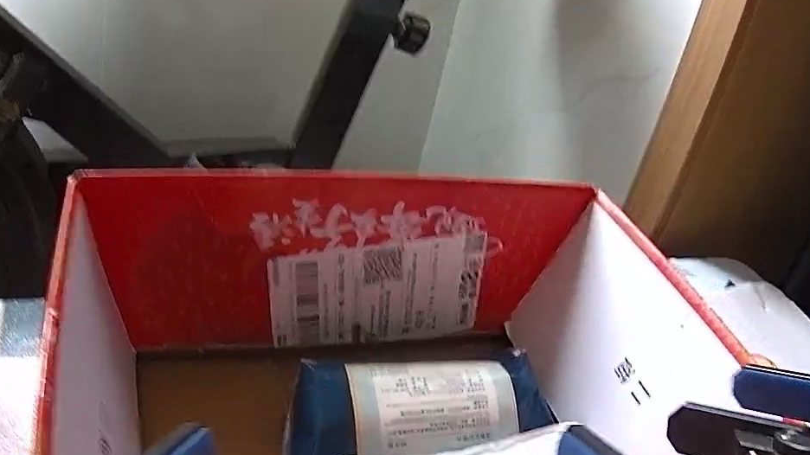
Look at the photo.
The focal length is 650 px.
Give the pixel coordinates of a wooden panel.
(783, 1)
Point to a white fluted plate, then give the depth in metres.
not in frame
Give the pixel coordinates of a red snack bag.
not in the image
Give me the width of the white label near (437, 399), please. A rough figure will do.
~0.05m
